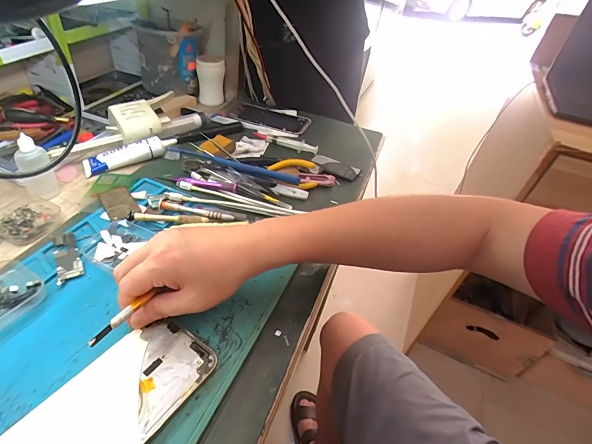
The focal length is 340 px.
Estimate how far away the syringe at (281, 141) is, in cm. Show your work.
Endpoints: (253, 131), (317, 152)
True size ~ 11.4 cm
Size in pixels = sqrt((317 - 253)**2 + (152 - 131)**2) = 67 px
Distance = focal length * true size / size in pixels = 340 * 11.4 / 67 = 57.9 cm
